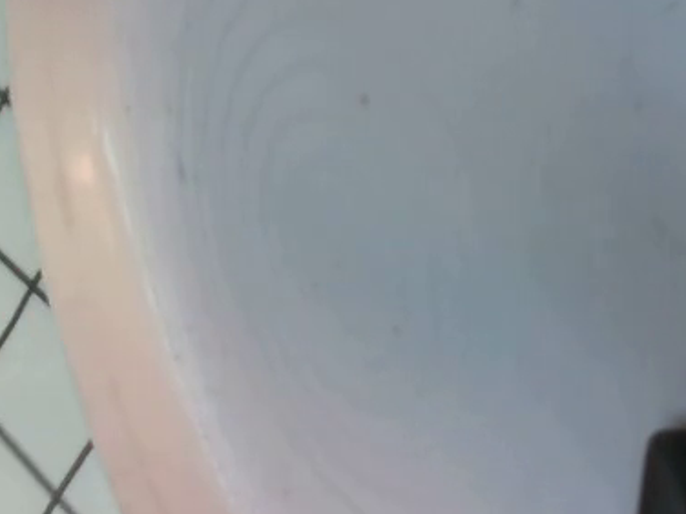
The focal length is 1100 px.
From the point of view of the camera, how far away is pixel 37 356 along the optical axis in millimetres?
393

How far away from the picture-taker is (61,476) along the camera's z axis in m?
0.386

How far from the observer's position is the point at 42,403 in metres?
0.391

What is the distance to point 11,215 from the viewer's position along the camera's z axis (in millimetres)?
403

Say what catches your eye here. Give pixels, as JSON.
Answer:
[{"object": "plate", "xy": [436, 179]}]

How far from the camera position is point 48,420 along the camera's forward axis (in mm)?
390
